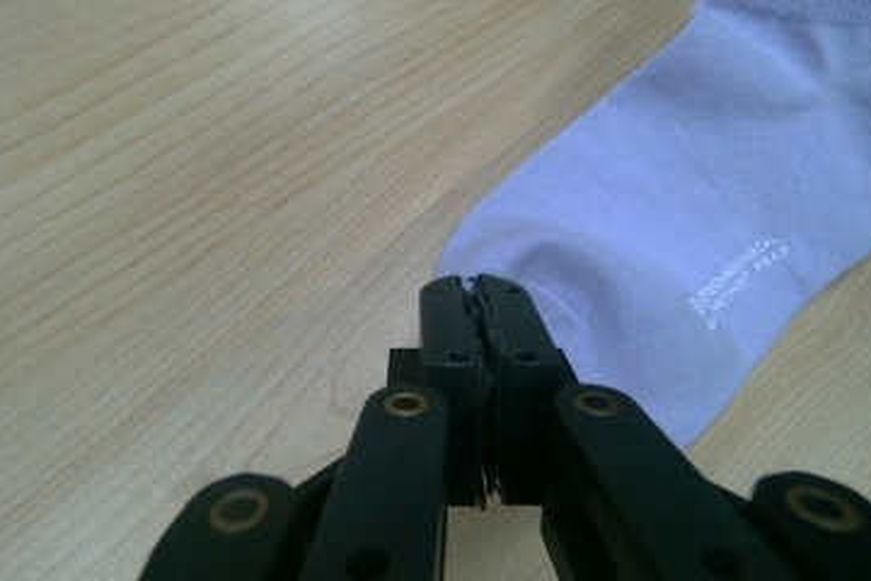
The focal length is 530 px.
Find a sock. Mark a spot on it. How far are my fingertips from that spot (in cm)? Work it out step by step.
Where the fingertips would meet: at (458, 325), depth ≈ 11.4 cm
Sock: at (731, 177), depth ≈ 15.3 cm
Ahead = object depth − fingertip depth = 15.3 − 11.4 = 3.9 cm
Right of the fingertips ≈ 8.3 cm
Down from the fingertips ≈ -4.1 cm
Straight-line distance = √(ahead² + right² + down²) = √(3.9² + 8.3² + (-4.1)²) = 10.0 cm
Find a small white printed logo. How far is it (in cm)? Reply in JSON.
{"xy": [768, 250], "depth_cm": 14.6}
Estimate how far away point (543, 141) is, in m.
0.169
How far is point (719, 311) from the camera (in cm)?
13.2
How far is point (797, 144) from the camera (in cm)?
15.7
